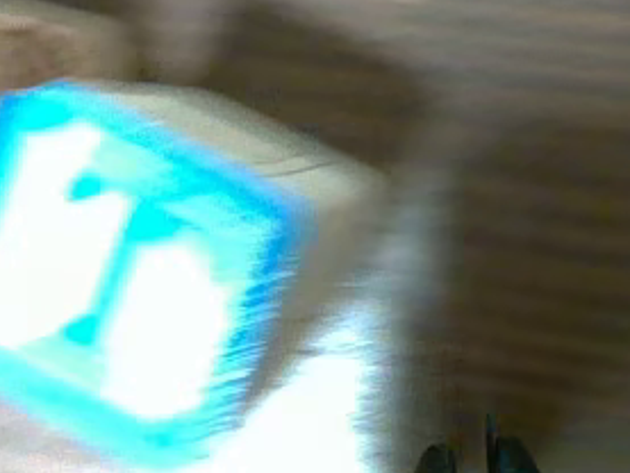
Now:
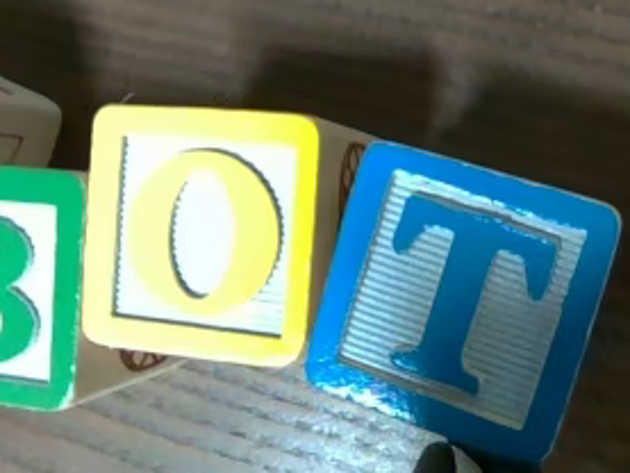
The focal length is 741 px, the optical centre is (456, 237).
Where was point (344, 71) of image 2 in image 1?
out of view
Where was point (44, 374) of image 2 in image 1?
out of view
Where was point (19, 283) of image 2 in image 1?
out of view
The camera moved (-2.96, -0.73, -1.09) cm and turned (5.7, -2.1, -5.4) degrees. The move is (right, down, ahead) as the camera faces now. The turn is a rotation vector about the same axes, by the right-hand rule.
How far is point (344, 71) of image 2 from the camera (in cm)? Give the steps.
In image 1: out of view, so can't triangulate
Depth by eye ≈ 11.5 cm
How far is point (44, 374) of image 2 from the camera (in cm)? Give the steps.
In image 1: out of view, so can't triangulate
Depth by eye ≈ 9.2 cm
